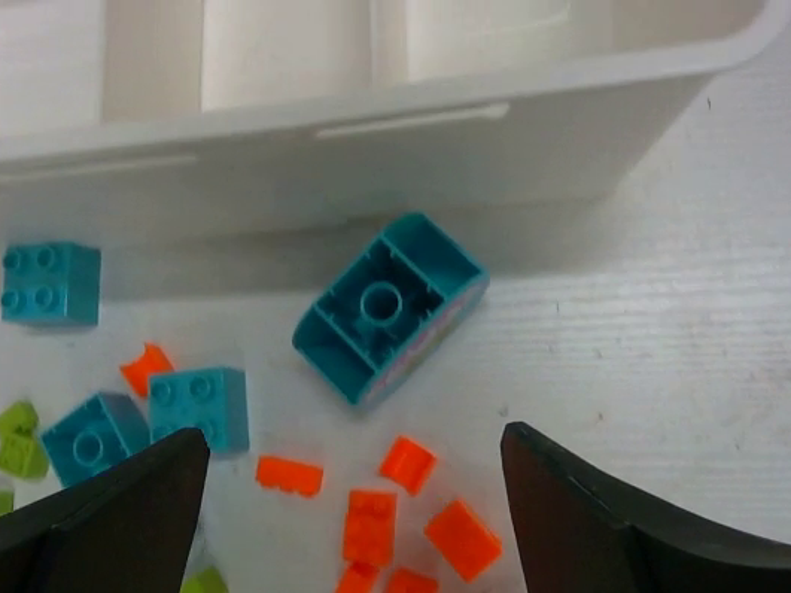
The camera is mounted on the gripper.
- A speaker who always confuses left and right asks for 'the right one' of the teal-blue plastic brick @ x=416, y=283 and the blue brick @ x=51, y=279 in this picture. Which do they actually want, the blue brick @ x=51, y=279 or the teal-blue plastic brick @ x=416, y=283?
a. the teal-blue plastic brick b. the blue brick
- b.
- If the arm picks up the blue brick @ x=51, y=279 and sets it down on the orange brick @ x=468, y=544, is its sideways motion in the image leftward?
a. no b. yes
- a.
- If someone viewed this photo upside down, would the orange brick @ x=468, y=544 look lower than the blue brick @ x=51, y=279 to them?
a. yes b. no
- b.
